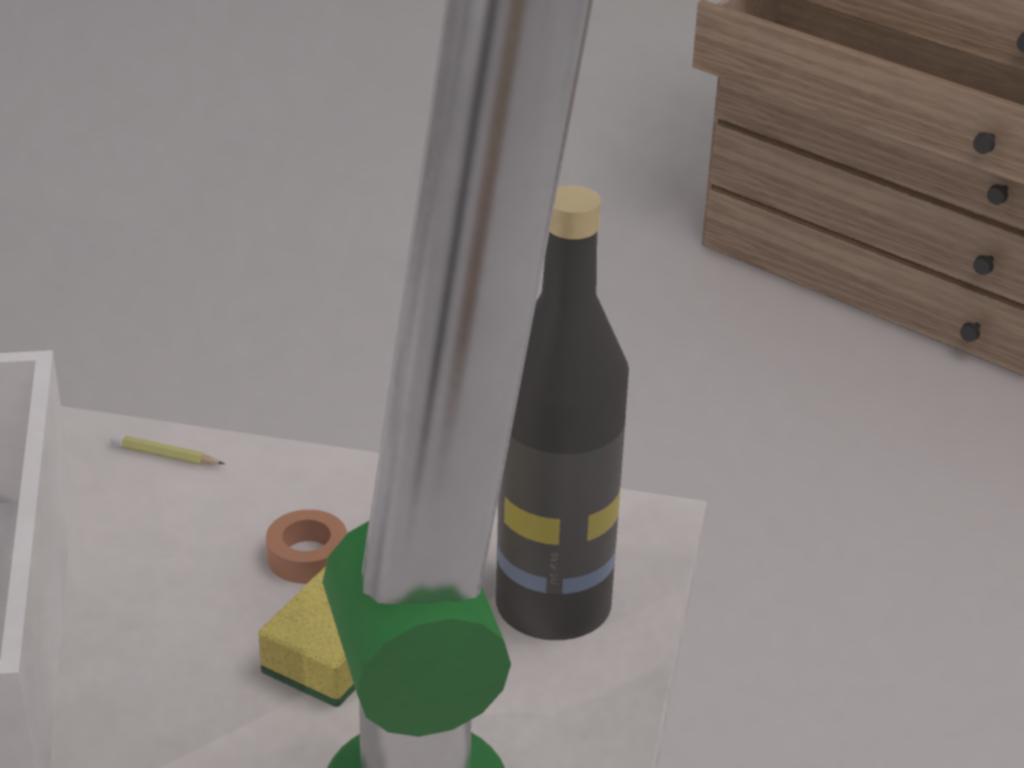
1. ok so the bottle at x=564, y=445 and the pencil at x=163, y=450, which one is further away from the camera in this shot
Reply in plain English.
Probably the pencil.
2. I'm trying to tell which is farther from the camera, point x=784, y=579 or point x=625, y=749. Reply in plain English.
Point x=784, y=579.
3. What is the depth value of point x=577, y=473 (metres)? Reply in plain English.
I'd estimate 1.128 m.
4. Distance of the pencil at x=163, y=450 relative to point x=375, y=698 (metres)? Reply in plain English.
Best guess: 0.443 m.
5. Distance of point x=506, y=686 relative to point x=851, y=462 (metres)? Reply in plain English.
My estimate is 1.339 m.
6. distance from point x=784, y=579 to the bottle at x=564, y=445 (metres)? Reply in plain English.
1.186 m
7. Of the two, point x=851, y=462 and point x=506, y=686, which is closest to the camera? Reply in plain English.
The nearer one is point x=506, y=686.
8. depth from camera for point x=249, y=424
Measure in metres. Reply in plain English.
That's 2.468 m.
